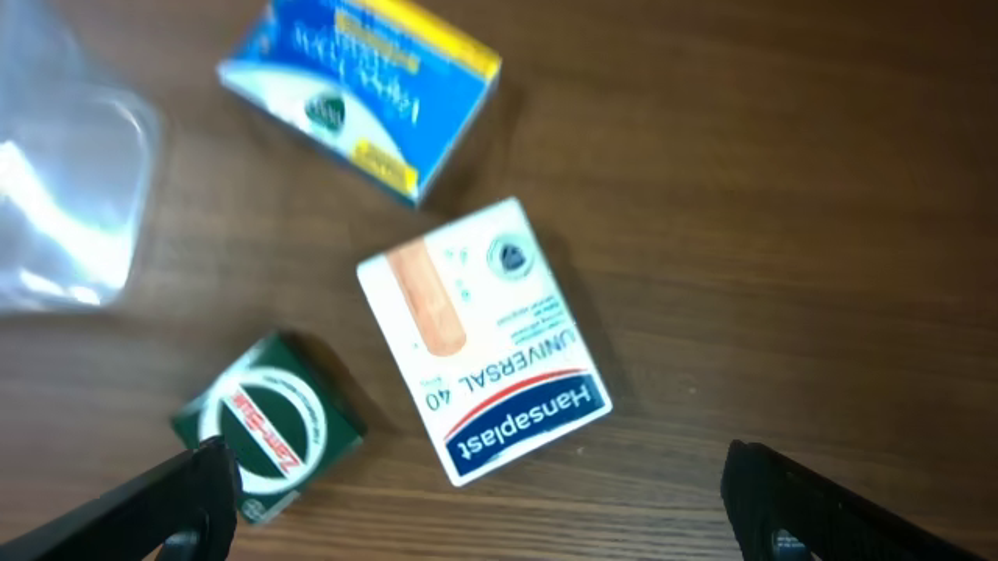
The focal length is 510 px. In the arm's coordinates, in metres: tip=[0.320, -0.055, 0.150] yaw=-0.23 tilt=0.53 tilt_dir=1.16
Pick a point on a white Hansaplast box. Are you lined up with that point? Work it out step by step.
White Hansaplast box: at (485, 343)
Going straight down, the gripper lands at: (464, 383)
Offset right in the picture ≈ 0.009 m
Offset up in the picture ≈ 0.019 m
Picture right, in the arm's axes = (cos(yaw), sin(yaw)) = (cos(-0.23), sin(-0.23)) = (0.974, -0.228)
Picture up, in the arm's axes = (-sin(yaw), cos(yaw)) = (0.228, 0.974)
Move = offset right * picture right + offset up * picture up = 0.009 * (0.974, -0.228) + 0.019 * (0.228, 0.974) = (0.013, 0.016) m
New position = tip + move = (0.320, -0.055) + (0.013, 0.016) = (0.333, -0.039) m
Length of the move = sqrt(0.013^2 + 0.016^2) = 0.021 m
Lined up (within 0.02 m)? 0.021 >= 0.02, so no
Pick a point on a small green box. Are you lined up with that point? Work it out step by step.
Small green box: at (268, 429)
Going straight down, the gripper lands at: (464, 383)
Offset right in the picture ≈ -0.087 m
Offset up in the picture ≈ -0.021 m
Picture right, in the arm's axes = (cos(yaw), sin(yaw)) = (cos(-0.23), sin(-0.23)) = (0.974, -0.228)
Picture up, in the arm's axes = (-sin(yaw), cos(yaw)) = (0.228, 0.974)
Move = offset right * picture right + offset up * picture up = -0.087 * (0.974, -0.228) + (-0.021) * (0.228, 0.974) = (-0.090, -0.001) m
New position = tip + move = (0.320, -0.055) + (-0.090, -0.001) = (0.230, -0.056) m
Length of the move = sqrt((-0.090)^2 + (-0.001)^2) = 0.090 m
Lined up (within 0.02 m)? 0.090 >= 0.02, so no
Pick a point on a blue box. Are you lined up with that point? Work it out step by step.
Blue box: at (362, 81)
Going straight down, the gripper lands at: (464, 383)
Offset right in the picture ≈ -0.050 m
Offset up in the picture ≈ 0.144 m
Picture right, in the arm's axes = (cos(yaw), sin(yaw)) = (cos(-0.23), sin(-0.23)) = (0.974, -0.228)
Picture up, in the arm's axes = (-sin(yaw), cos(yaw)) = (0.228, 0.974)
Move = offset right * picture right + offset up * picture up = -0.050 * (0.974, -0.228) + 0.144 * (0.228, 0.974) = (-0.016, 0.152) m
New position = tip + move = (0.320, -0.055) + (-0.016, 0.152) = (0.304, 0.097) m
Length of the move = sqrt((-0.016)^2 + 0.152^2) = 0.153 m
Lined up (within 0.02 m)? 0.153 >= 0.02, so no
